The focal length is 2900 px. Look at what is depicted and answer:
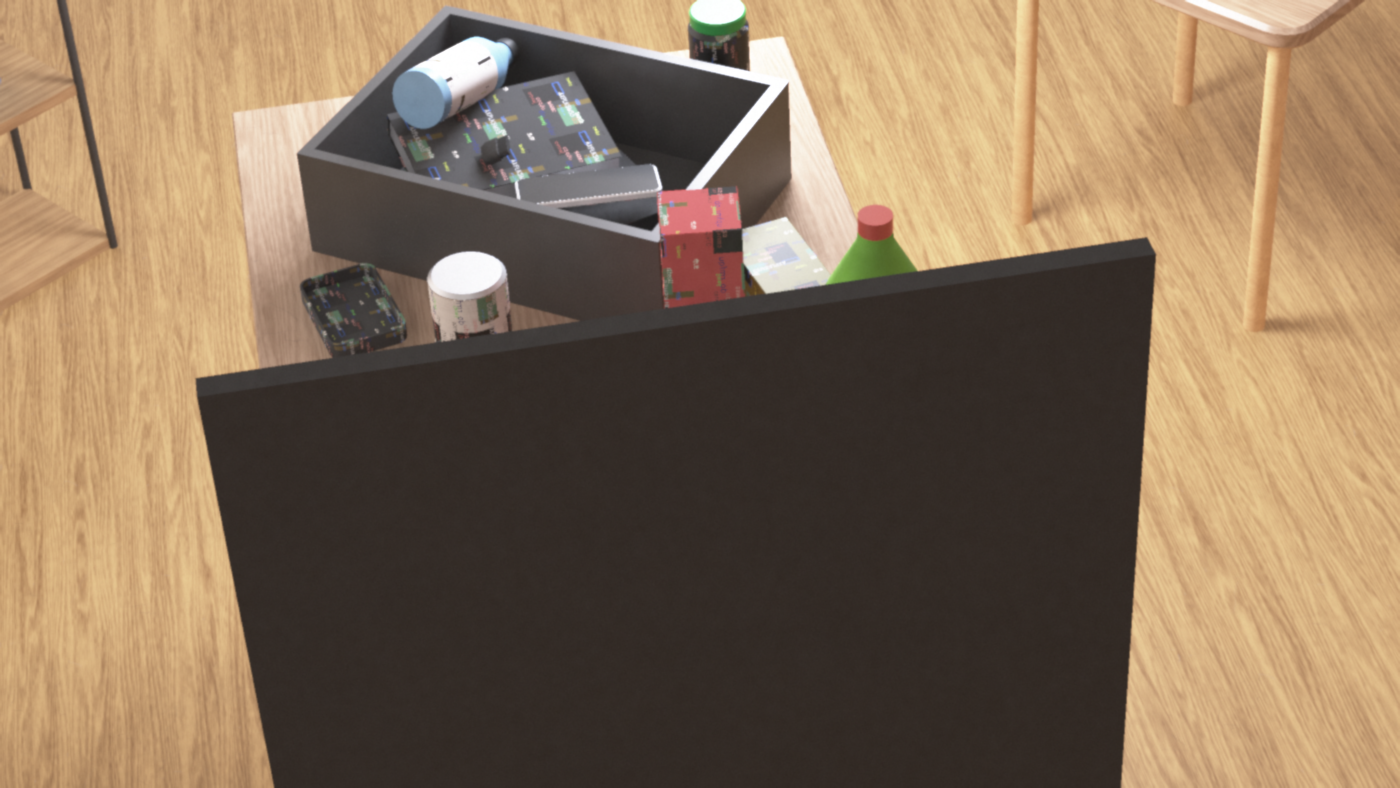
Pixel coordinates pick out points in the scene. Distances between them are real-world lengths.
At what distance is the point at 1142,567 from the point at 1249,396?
35.7 centimetres

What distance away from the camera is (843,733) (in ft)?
7.057

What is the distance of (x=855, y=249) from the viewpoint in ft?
7.992

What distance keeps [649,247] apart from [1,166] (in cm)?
177.4

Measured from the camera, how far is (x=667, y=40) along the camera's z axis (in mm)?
4402

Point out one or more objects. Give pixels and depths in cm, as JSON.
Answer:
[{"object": "bottle", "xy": [453, 80], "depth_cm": 290.9}, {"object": "book", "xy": [533, 128], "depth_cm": 295.1}]

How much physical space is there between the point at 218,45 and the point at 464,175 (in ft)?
5.447

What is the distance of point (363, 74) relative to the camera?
14.324 ft

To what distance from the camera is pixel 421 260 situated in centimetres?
288.9

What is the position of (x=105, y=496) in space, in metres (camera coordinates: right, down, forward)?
(-0.743, 0.128, 3.627)

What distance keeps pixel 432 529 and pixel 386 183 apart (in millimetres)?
947

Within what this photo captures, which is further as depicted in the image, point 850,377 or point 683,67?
point 683,67

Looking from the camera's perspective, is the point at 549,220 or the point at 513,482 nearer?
the point at 513,482

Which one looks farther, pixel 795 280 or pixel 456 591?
pixel 795 280

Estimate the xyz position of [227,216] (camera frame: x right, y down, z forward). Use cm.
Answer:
(-66.6, -25.0, 409.1)

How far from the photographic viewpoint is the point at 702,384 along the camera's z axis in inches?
75.68

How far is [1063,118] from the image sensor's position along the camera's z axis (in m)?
4.188

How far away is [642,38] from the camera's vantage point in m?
4.409
